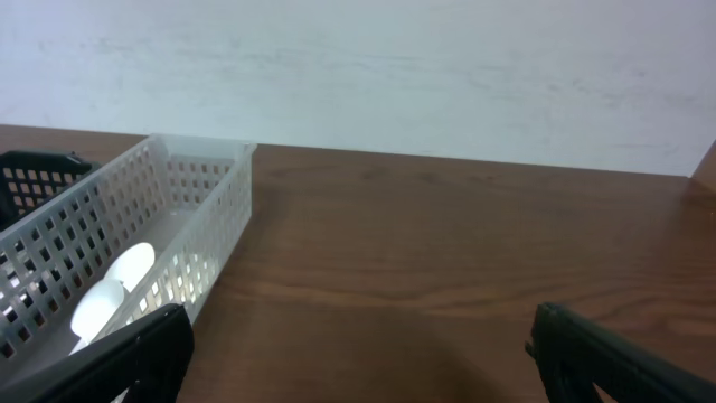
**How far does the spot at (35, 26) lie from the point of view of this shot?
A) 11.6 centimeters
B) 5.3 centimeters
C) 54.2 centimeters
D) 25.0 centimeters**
C

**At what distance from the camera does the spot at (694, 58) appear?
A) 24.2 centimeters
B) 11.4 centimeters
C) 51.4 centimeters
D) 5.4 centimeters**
C

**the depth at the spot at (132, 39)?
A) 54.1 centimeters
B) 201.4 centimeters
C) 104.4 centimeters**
A

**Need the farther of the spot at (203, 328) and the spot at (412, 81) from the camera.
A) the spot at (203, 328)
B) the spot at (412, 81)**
B

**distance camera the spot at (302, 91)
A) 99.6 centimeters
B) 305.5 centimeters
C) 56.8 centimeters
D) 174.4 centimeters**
C

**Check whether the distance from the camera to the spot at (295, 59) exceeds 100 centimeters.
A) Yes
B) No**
B

